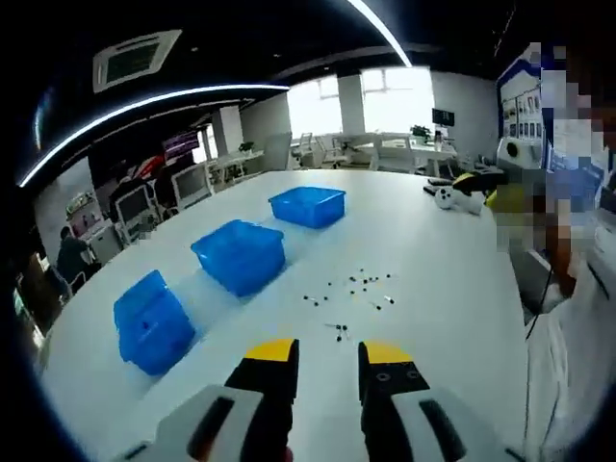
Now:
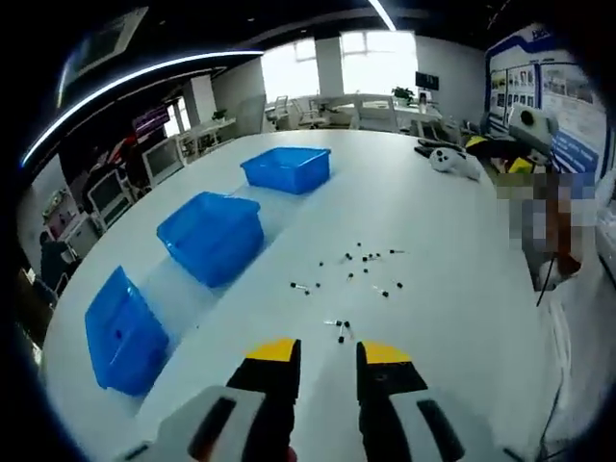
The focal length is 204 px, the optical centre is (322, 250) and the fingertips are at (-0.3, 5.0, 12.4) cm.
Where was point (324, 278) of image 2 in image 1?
[332, 294]
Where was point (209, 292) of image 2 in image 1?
[236, 299]
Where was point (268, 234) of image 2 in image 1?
[289, 258]
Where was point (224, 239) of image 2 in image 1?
[254, 257]
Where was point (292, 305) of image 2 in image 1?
[302, 314]
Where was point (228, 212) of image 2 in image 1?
[257, 237]
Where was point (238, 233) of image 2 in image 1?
[264, 255]
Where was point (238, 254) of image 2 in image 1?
[263, 272]
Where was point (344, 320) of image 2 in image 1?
[342, 324]
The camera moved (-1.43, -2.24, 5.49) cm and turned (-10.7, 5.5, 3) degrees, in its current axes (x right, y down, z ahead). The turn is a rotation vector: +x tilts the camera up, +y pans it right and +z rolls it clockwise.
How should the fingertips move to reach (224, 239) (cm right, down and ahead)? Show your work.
Same point in image 1: (254, 257)
Lens distortion: too large to triangulate
Depth by eye ≈ 21.5 cm
Right of the camera ≈ -11.3 cm
Down from the camera ≈ -1.3 cm
From the fingertips = (right, down, depth) − fingertips = (-11.3, -1.3, 21.5) − (-0.3, 5.0, 12.4) = (-11.0, -6.3, 9.1) cm
Would the fingertips close on that exact spot? no
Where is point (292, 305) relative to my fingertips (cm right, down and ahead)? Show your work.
Same point in image 1: (302, 314)
Lens distortion: small
Without the rotation = (302, 314) rotated by (10.7, -5.5, -3) degrees = (285, 276)
Disparity in y = 276 − 305 = -29 px
Pixels from centre = 276 − 250 = 26 px
Depth = (focal length × move down − pixels from centre × move ahead) / disparity = (204 × (-2.24) − 26 × 5.49) / (-29) = (-456.96 − 142.74) / (-29) = -599.7 / (-29) = 20.7 cm
Right of the camera ≈ -3.2 cm
Down from the camera ≈ 5.8 cm
From the fingertips = (right, down, depth) − fingertips = (-3.2, 5.8, 20.7) − (-0.3, 5.0, 12.4) = (-2.9, 0.8, 8.3) cm
Would the fingertips close on that exact spot? no
